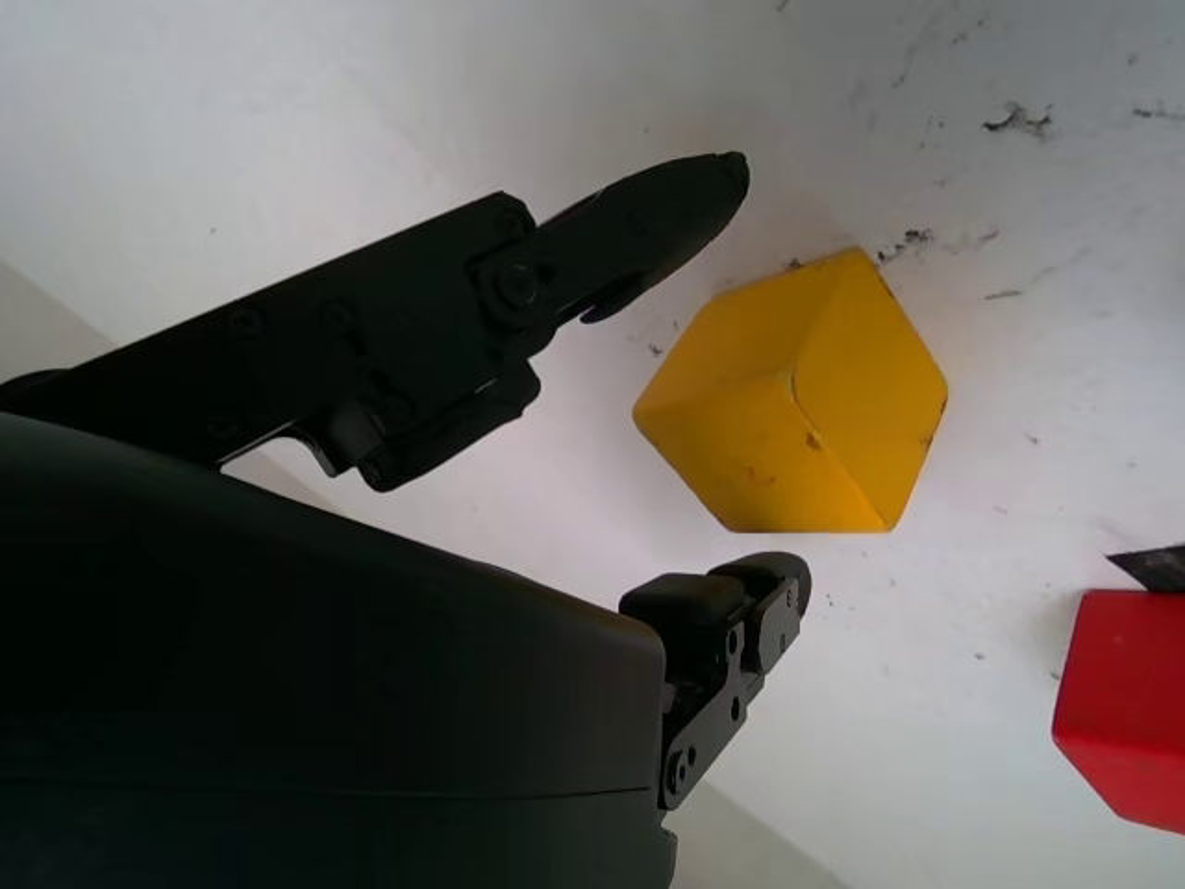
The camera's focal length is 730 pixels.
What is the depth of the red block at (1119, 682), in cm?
19.2
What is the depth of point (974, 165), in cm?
13.7
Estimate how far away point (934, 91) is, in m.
0.132
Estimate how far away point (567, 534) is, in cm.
39.3
